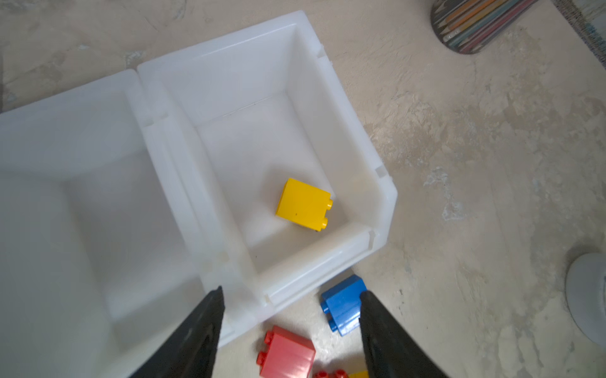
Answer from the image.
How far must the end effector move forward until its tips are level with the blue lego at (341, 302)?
The blue lego at (341, 302): 2.4 inches.
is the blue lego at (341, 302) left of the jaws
No.
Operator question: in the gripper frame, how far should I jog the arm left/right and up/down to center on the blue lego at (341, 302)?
It's 1.8 inches to the right and 3.3 inches down.
